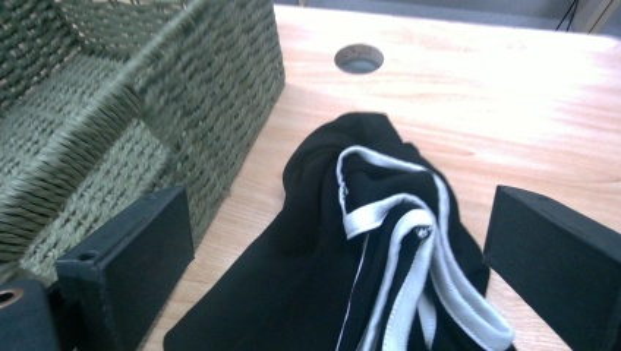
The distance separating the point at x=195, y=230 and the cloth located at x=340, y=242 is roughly 4.2 inches.
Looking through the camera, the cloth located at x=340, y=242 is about 6.2 inches away.
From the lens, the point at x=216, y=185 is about 8.8 inches away.
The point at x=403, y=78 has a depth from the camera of 11.8 inches.
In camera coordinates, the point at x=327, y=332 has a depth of 5.6 inches.
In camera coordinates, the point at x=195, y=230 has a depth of 8.4 inches.
